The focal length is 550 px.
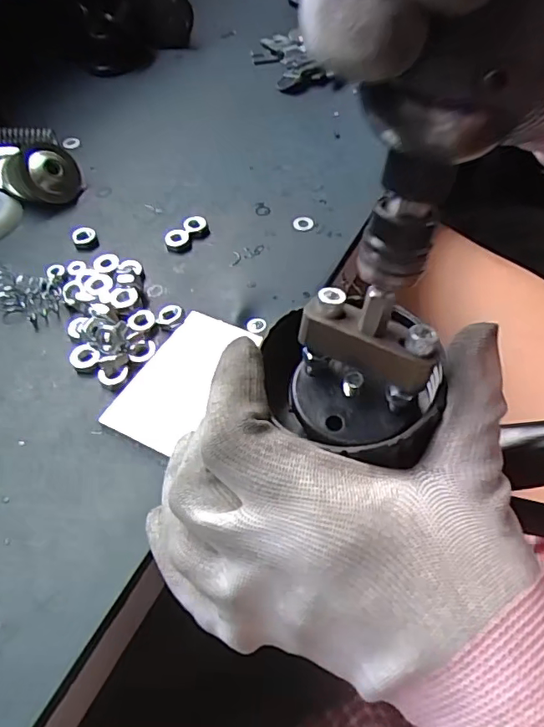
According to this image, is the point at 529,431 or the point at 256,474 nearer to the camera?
the point at 256,474

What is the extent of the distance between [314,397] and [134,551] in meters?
0.094

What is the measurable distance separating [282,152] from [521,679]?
33.3 cm

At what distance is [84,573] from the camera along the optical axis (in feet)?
0.688

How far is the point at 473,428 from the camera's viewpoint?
17.1cm

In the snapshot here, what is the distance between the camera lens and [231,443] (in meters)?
0.159

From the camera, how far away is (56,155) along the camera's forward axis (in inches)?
13.66

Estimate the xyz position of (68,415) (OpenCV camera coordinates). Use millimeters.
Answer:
(-94, 24, 253)

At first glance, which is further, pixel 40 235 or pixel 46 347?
pixel 40 235

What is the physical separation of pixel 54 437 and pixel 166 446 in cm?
5.4

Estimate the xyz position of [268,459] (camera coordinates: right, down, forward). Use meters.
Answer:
(-0.001, 0.028, 0.157)

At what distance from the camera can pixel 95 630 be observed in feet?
0.647

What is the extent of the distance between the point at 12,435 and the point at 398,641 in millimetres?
185

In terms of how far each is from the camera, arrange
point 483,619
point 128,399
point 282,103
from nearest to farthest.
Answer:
1. point 483,619
2. point 128,399
3. point 282,103

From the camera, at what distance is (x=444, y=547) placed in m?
0.154

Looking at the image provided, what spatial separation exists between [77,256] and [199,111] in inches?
6.87

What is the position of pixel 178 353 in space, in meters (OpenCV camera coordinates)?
(-0.046, -0.005, 0.269)

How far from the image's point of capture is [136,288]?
0.288 metres

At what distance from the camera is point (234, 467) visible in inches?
6.22

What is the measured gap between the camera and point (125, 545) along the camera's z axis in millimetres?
215

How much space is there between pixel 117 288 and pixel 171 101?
21.8 cm

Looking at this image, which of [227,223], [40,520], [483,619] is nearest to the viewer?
[483,619]

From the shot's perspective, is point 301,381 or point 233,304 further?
point 233,304
